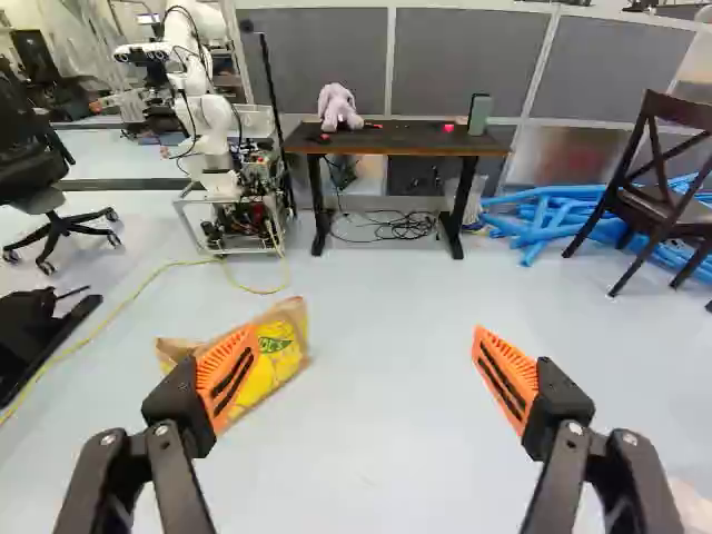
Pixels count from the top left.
Operator: What's the camera depth reading for the pinkish plush toy at (338, 107) (metres)?
Robot: 1.40 m.
Operator: which one is more distant the bag at (283, 347) or the dark table at (391, 142)
Robot: The dark table.
Operator: Who's closer to the camera, the spot at pixel (217, 177) or the spot at pixel (416, 213)?
Robot: The spot at pixel (217, 177).
Operator: Would you say the greenish container at (478, 114) sits under 2.6 m away from the camera? Yes or no?
Robot: Yes.
